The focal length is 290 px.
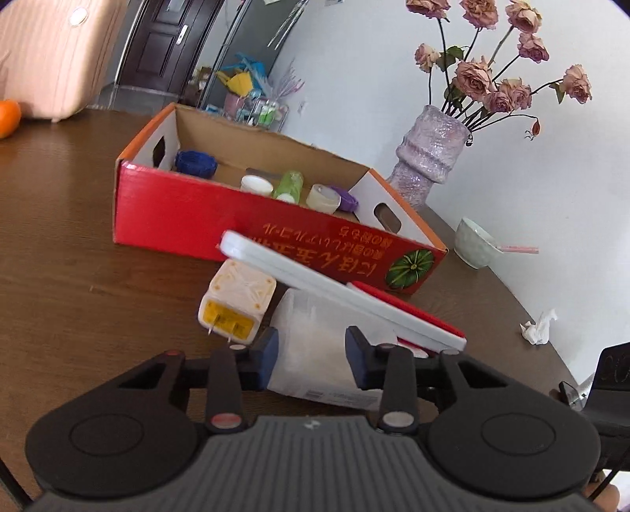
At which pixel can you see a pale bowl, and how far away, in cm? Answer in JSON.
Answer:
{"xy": [477, 244], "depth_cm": 52.0}

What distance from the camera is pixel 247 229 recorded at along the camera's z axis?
8.54 inches

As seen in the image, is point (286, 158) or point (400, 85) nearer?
point (286, 158)

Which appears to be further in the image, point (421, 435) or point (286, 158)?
point (286, 158)

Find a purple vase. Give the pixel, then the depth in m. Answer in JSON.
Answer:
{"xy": [429, 158], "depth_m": 0.565}

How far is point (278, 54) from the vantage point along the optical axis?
2354 millimetres

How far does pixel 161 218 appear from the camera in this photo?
18.8 centimetres

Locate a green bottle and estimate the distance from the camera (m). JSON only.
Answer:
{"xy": [289, 185], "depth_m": 0.360}

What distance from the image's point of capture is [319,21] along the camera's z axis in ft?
5.644

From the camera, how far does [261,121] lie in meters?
1.765

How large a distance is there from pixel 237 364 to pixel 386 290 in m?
0.247

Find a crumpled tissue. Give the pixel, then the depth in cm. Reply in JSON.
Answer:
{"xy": [540, 327], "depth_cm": 41.8}

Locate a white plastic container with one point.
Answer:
[315, 315]

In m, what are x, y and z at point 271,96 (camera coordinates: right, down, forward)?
(-0.362, -1.414, 2.210)

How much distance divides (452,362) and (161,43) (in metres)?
4.801

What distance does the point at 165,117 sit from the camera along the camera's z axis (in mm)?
274

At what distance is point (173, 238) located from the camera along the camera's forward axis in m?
0.203

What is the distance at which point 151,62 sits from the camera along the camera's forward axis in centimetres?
304.1

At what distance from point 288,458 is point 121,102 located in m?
3.925

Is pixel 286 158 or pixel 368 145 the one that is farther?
pixel 368 145

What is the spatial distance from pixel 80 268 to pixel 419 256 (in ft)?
1.006

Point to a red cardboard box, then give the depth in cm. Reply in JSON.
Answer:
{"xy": [189, 213], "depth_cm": 19.3}

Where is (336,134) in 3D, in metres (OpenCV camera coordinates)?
(0.112, -0.628, 1.346)
